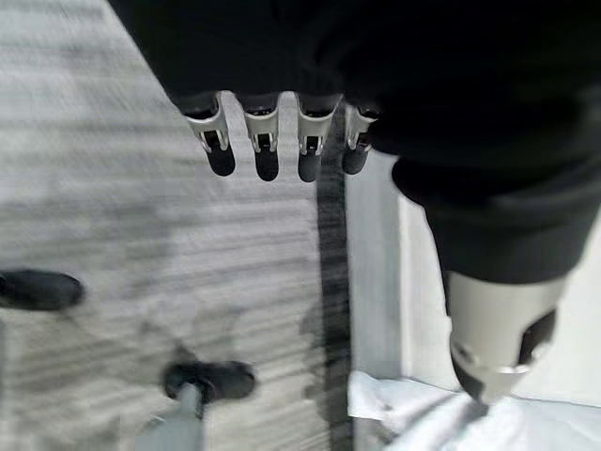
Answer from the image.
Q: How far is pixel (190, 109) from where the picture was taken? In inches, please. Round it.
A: About 4 in.
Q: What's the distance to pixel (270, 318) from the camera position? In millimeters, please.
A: Looks like 660 mm.
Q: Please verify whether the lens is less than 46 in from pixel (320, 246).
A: Yep.
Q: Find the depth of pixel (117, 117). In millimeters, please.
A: About 512 mm.
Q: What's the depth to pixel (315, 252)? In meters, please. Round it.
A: Its depth is about 0.69 m.
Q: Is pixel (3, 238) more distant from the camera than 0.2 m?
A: Yep.
